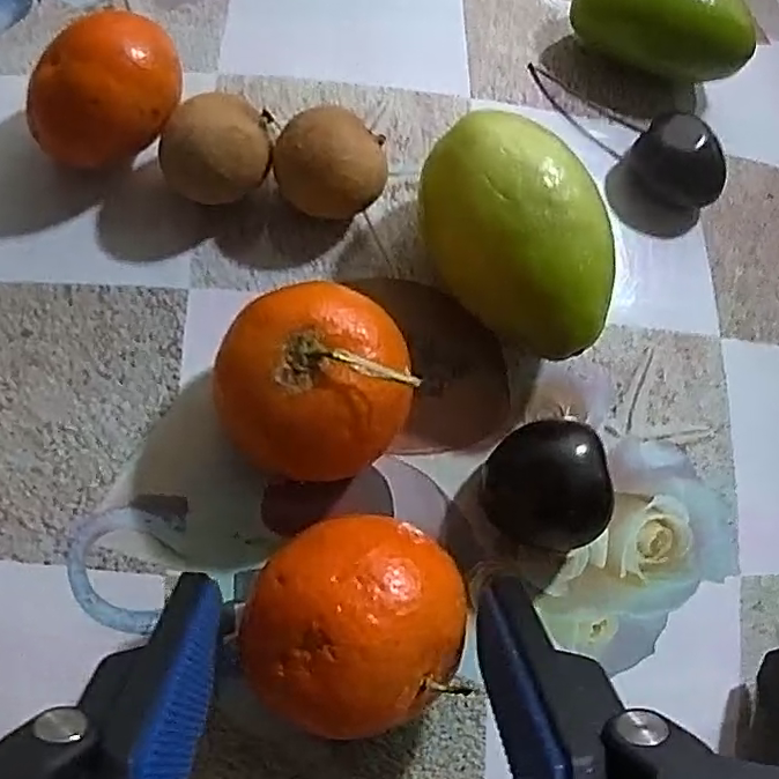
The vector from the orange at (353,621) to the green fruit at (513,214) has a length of 0.08 m.
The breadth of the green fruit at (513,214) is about 0.05 m.
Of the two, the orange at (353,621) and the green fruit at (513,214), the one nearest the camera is the orange.
